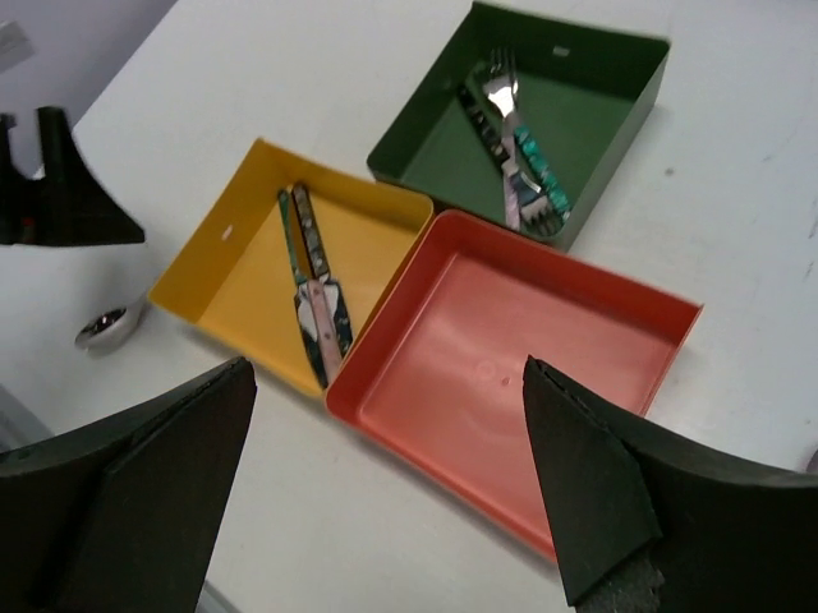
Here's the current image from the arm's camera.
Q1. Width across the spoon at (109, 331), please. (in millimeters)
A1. That'd be about 34mm.

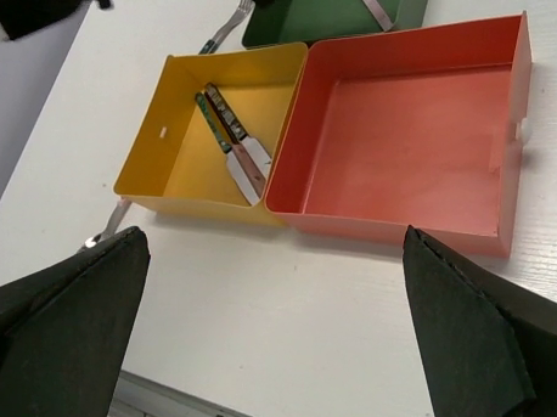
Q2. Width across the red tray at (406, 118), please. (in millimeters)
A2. That'd be about 200mm.

